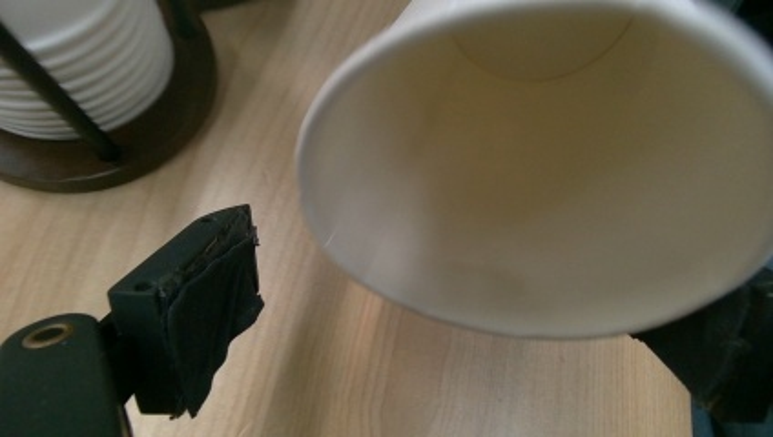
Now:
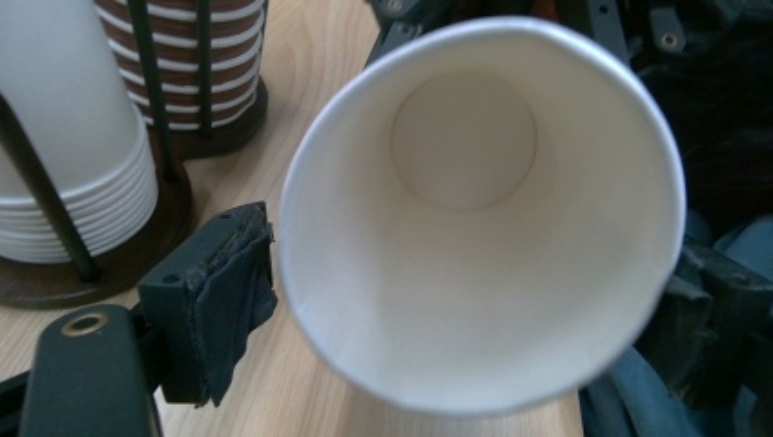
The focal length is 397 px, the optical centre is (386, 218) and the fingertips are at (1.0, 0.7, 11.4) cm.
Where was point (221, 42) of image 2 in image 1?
out of view
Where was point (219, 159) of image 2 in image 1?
[244, 8]
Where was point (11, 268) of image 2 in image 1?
[20, 145]
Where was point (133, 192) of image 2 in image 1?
[135, 45]
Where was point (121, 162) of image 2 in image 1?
[105, 0]
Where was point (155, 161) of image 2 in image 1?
[161, 7]
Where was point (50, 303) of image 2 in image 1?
[72, 185]
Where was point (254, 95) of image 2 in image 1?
out of view
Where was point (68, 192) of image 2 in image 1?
[37, 41]
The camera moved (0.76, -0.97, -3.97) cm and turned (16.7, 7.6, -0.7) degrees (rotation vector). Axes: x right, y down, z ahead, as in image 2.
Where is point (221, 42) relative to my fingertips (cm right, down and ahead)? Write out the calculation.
Match in image 1: out of view, so can't triangulate
Depth ≈ 20.1 cm
Right of the camera = (x - centre x) · depth / focal length = (221 - 386) · 20.1 / 397 = -8.4 cm
Down from the camera = (y - centre y) · depth / focal length = (42 - 218) · 20.1 / 397 = -8.9 cm
From the fingertips = (right, down, depth) - fingertips = (-8.4, -8.9, 20.1) - (1.0, 0.7, 11.4) = (-9.4, -9.6, 8.7) cm
Would closing now pinch that exact spot? no
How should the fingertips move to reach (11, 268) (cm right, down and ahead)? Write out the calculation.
Match in image 1: (20, 145)
Lens distortion: small
Corrected for the turn = (20, 145) rotated by (-16.7, -7.6, 0.7) degrees = (-85, 254)
Disparity in x = -85 - 11 = -96 px
Pixels from centre = -85 - 386 = -471 px
Depth = (focal length · move right - pixels from centre · move ahead) / disparity = (397 · 0.76 - (-471) · (-3.97)) / (-96) = (301.72 - 1869.87) / (-96) = -1568.15 / (-96) = 16.3 cm
Right of the camera = (x - centre x) · depth / focal length = (11 - 386) · 16.3 / 397 = -15.4 cm
Down from the camera = (y - centre y) · depth / focal length = (268 - 218) · 16.3 / 397 = 2.1 cm
From the fingertips = (right, down, depth) - fingertips = (-15.4, 2.1, 16.3) - (1.0, 0.7, 11.4) = (-16.4, 1.4, 4.9) cm
Would closing now pinch that exact spot? no
